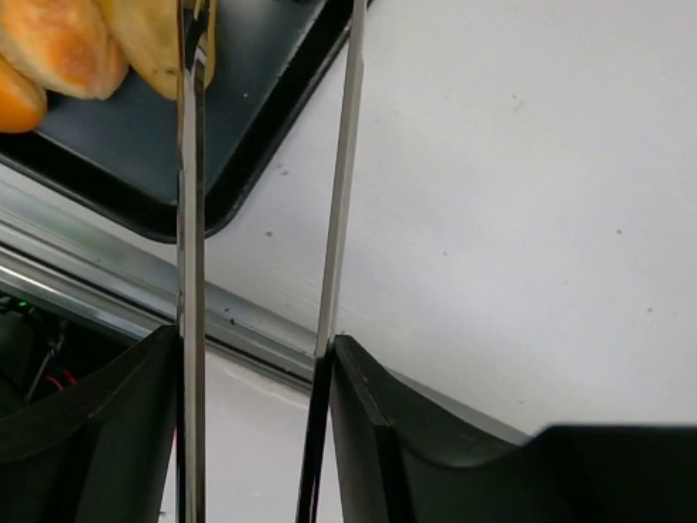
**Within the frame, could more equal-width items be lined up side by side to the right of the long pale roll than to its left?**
yes

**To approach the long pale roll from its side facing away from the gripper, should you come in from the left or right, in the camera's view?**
left

